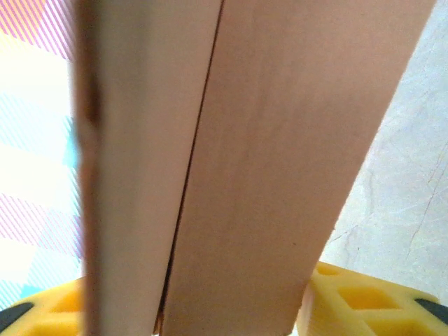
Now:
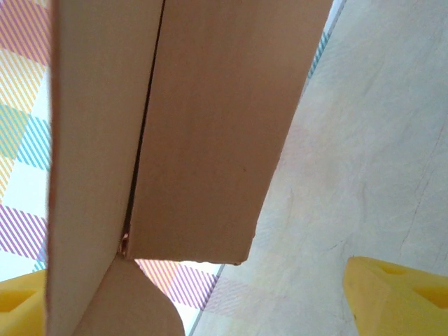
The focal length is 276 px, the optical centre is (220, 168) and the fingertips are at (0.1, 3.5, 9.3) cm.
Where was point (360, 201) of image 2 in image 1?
[366, 191]
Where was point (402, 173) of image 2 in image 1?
[414, 162]
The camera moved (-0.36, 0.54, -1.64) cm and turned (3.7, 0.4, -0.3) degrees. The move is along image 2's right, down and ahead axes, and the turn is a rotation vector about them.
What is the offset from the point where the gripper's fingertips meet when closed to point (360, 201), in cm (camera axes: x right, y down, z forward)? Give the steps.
Match in image 1: (366, 191)
Lens distortion: small
Corrected for the turn = (366, 191) rotated by (-3.7, -0.4, 0.3) degrees = (364, 210)
Shift in y = 210 - 201 = 9 px, too small to triangulate
Depth ≈ 26.1 cm
Right of the camera ≈ 13.4 cm
Down from the camera ≈ 3.2 cm
Offset = (right, down, depth) - fingertips = (13.4, 3.2, 26.1) - (0.1, 3.5, 9.3) = (13.3, -0.3, 16.8) cm
Between the fingers? no
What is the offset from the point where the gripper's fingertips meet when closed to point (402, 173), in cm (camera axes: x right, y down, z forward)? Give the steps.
Match in image 1: (414, 162)
Lens distortion: small
Corrected for the turn = (414, 162) rotated by (-3.7, -0.4, 0.3) degrees = (411, 181)
Shift in x = 411 - 402 = 9 px, too small to triangulate
Depth ≈ 22.8 cm
Right of the camera ≈ 15.2 cm
Down from the camera ≈ 0.4 cm
Offset = (right, down, depth) - fingertips = (15.2, 0.4, 22.8) - (0.1, 3.5, 9.3) = (15.1, -3.1, 13.5) cm
Between the fingers? no
